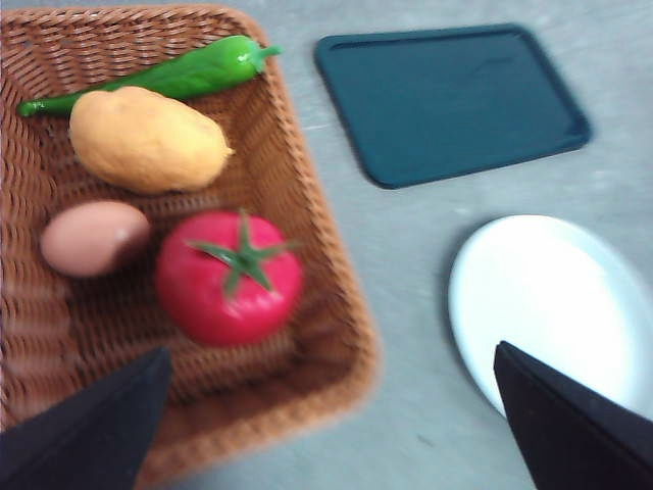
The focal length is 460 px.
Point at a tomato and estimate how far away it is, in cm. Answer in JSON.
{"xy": [228, 276], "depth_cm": 24.5}
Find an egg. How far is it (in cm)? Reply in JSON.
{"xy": [92, 239], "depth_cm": 26.7}
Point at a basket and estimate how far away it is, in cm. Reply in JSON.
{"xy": [239, 398], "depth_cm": 27.3}
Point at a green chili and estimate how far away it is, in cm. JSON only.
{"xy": [211, 68], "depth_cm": 31.7}
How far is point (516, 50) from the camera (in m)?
0.513
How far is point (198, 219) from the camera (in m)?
0.261
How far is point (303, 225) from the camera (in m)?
0.303
